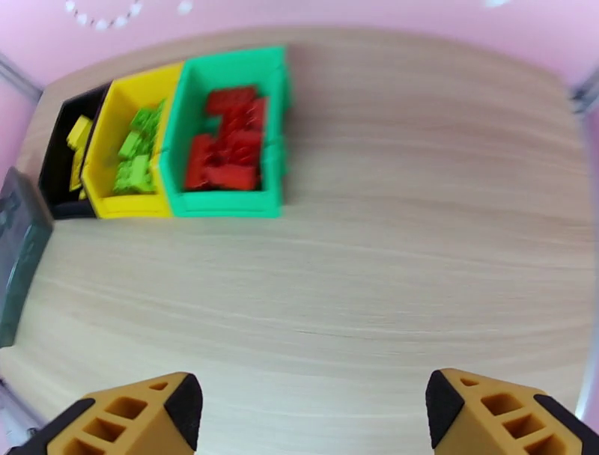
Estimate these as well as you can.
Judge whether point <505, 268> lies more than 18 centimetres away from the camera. yes
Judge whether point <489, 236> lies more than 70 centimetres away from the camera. no
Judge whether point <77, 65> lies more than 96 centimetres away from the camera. no
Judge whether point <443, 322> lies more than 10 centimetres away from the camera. yes
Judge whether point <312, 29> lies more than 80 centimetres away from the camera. no
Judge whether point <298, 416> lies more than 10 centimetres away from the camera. yes
